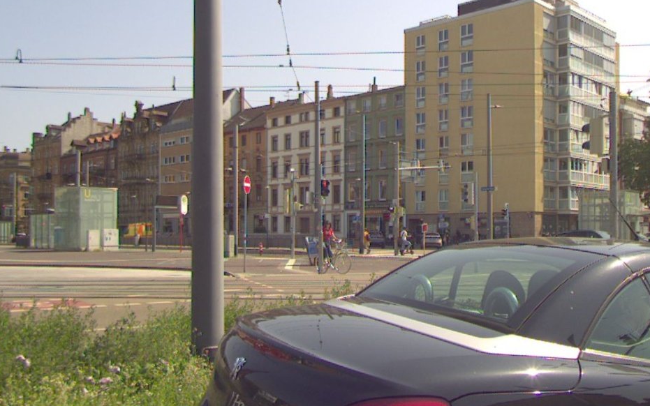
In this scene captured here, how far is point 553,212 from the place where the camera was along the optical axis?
6767 centimetres

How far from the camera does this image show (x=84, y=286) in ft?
55.2

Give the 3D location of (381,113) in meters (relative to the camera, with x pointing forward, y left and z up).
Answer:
(77.74, -6.47, 9.73)

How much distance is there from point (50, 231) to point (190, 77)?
46386 millimetres

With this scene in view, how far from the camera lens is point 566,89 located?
67.2 m

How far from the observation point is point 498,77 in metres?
67.0

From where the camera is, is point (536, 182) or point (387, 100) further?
point (387, 100)

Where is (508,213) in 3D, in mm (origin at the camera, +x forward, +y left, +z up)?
(65947, -17778, -961)

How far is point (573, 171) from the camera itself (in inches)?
2673

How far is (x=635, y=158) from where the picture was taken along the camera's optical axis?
62.3m

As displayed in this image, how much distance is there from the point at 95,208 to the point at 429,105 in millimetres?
38196

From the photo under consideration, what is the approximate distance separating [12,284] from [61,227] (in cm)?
3213

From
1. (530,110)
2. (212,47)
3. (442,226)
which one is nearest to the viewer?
(212,47)

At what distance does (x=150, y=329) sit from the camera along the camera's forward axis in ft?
24.8

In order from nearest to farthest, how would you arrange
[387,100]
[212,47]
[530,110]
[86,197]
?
[212,47] → [86,197] → [530,110] → [387,100]

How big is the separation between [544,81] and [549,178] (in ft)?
30.1

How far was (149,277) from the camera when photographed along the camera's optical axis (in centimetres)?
1944

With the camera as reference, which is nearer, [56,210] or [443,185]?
[56,210]

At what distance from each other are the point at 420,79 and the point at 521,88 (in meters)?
12.1

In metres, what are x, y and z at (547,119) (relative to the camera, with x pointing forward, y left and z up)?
(67.02, -21.93, 7.87)

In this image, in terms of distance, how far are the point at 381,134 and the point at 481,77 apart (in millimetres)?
13834

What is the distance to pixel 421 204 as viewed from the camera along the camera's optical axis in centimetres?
7319
